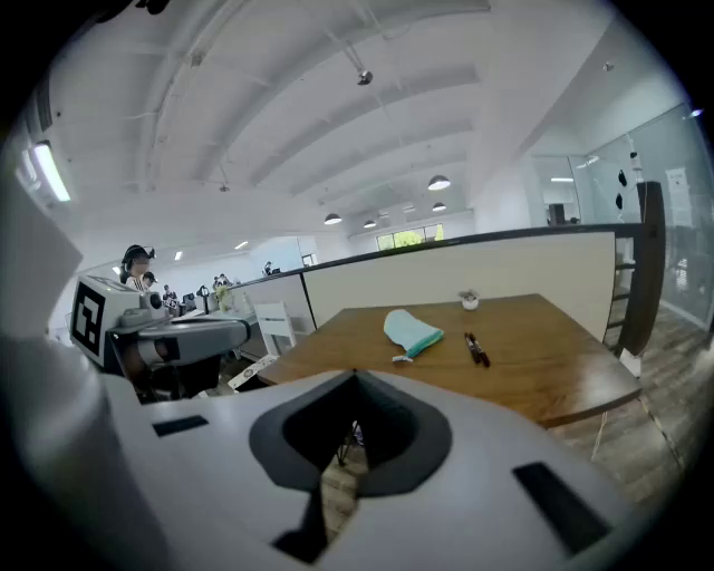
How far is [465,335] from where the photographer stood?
45.1 centimetres

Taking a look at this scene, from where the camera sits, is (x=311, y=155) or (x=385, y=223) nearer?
(x=311, y=155)

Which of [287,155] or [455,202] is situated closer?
[287,155]

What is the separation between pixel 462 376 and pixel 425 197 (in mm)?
6169

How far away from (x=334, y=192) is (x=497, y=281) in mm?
5217

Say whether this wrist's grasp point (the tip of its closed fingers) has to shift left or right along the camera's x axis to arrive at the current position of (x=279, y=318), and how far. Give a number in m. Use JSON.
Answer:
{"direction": "left", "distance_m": 0.510}

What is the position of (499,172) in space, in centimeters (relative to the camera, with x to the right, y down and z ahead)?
(279.6, -229.2, 239.3)

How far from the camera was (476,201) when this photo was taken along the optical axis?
153.09 inches

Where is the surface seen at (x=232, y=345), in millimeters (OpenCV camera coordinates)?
(-114, 52, 126)

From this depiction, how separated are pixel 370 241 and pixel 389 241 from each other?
2.367 ft

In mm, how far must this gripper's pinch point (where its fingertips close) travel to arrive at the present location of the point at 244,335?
105

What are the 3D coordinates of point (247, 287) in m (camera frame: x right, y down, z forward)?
(-1.051, 0.004, 1.408)

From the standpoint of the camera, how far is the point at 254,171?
3035 millimetres

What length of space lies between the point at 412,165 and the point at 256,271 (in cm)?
574.5

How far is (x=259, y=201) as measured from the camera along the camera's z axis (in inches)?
161.63

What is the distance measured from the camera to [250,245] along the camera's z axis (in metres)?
4.799

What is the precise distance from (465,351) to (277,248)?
581.0 centimetres

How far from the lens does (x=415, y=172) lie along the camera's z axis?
161.81 inches

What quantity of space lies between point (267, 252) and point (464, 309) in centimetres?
580.2

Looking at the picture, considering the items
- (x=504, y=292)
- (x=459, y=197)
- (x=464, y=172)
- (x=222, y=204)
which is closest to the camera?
(x=504, y=292)

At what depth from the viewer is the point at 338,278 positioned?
0.948 metres

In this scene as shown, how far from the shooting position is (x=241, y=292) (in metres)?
1.479

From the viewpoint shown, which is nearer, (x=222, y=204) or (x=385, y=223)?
(x=222, y=204)

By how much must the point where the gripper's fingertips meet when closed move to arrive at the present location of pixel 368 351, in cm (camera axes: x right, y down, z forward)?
(3.6, 14.9, 39.4)

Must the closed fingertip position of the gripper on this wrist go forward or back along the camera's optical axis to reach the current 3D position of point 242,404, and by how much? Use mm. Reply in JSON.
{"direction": "back", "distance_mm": 54}

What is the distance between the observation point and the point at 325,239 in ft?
18.599

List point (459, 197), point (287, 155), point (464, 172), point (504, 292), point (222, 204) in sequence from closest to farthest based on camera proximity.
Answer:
point (504, 292)
point (287, 155)
point (222, 204)
point (464, 172)
point (459, 197)
